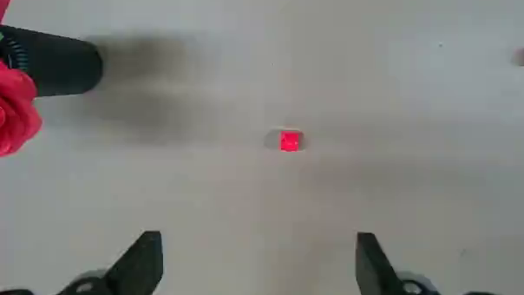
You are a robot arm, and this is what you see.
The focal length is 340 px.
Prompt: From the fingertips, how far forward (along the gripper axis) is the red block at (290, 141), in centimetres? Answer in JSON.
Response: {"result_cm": 43.2}

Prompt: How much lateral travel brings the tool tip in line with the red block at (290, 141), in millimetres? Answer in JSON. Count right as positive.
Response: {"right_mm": 20}

